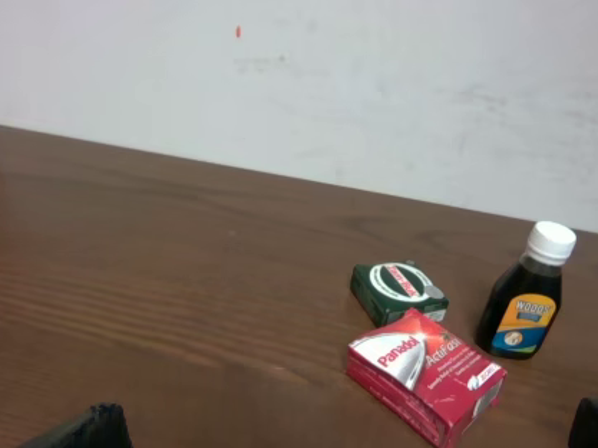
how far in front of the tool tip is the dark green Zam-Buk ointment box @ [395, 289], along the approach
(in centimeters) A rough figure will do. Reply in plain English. Around 27 centimetres forward.
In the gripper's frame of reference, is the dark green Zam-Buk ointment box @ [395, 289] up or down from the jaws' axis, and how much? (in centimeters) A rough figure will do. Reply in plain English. Move 12 centimetres down.
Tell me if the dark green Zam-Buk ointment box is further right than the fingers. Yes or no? Yes.
